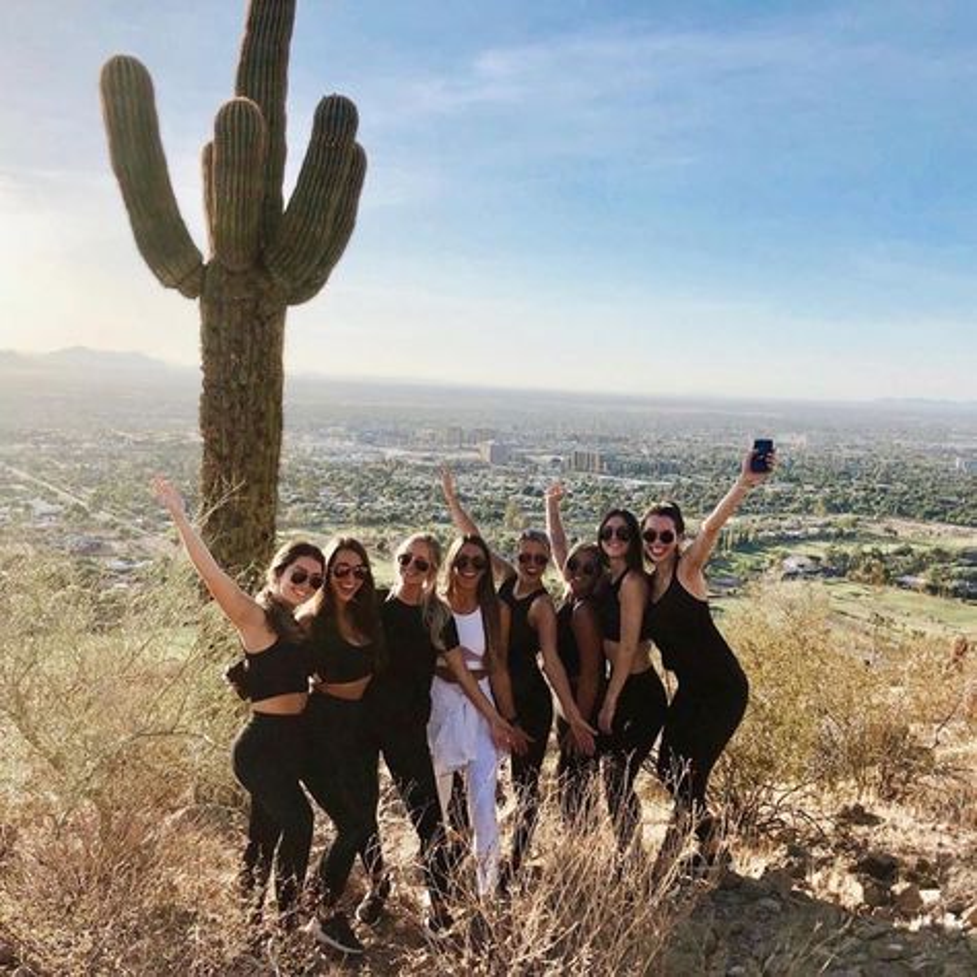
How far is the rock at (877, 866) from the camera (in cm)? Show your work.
Endpoints: (857, 860), (898, 872)
Real size ≈ 22.8 cm
Apparent size = sqrt((898 - 857)^2 + (872 - 860)^2) = 43 px
Focal length ≈ 990 px
Depth = focal length * real size / apparent size = 990 * 22.8 / 43 = 524.9 cm
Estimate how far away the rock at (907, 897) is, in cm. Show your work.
Endpoints: (907, 883), (907, 916)
Real size ≈ 15.9 cm
Apparent size = 916 - 883 = 33 px
Depth = focal length * real size / apparent size = 990 * 15.9 / 33 = 477.0 cm
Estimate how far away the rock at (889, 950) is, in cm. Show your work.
Endpoints: (871, 951), (904, 951)
Real size ≈ 14.7 cm
Apparent size = 904 - 871 = 33 px
Depth = focal length * real size / apparent size = 990 * 14.7 / 33 = 441.0 cm
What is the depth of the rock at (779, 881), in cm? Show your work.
Endpoints: (761, 879), (792, 879)
Real size ≈ 16.0 cm
Apparent size = 792 - 761 = 31 px
Depth = focal length * real size / apparent size = 990 * 16.0 / 31 = 511.0 cm
